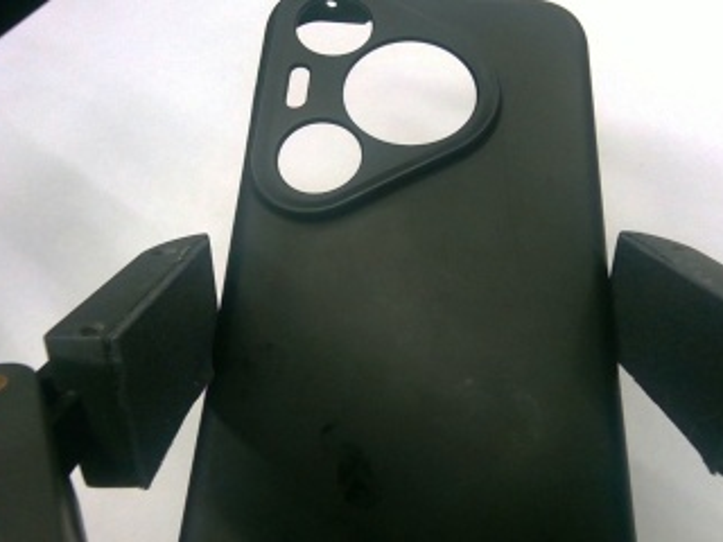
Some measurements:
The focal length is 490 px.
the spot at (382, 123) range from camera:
22.4 centimetres
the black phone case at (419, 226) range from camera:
8.8 centimetres
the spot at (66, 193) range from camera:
26.3 centimetres
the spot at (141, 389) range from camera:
6.8 centimetres
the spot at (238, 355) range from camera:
8.5 centimetres
